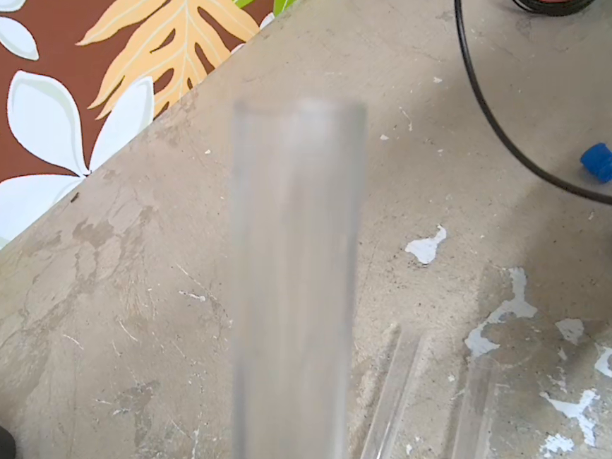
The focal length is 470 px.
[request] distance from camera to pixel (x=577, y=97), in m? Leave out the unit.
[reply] 0.378
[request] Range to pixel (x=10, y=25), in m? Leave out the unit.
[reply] 0.410
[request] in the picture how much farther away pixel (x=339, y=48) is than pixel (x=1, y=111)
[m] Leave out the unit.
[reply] 0.071
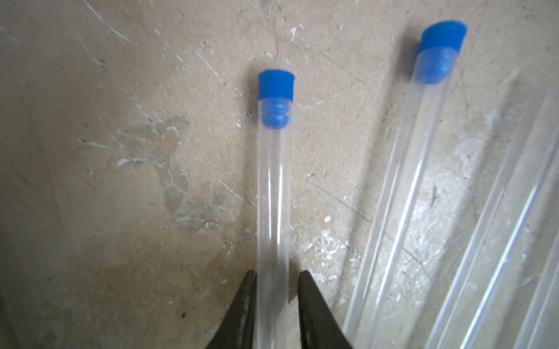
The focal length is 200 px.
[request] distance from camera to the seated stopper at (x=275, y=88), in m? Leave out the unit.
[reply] 0.079
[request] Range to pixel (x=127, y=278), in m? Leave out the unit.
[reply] 0.095
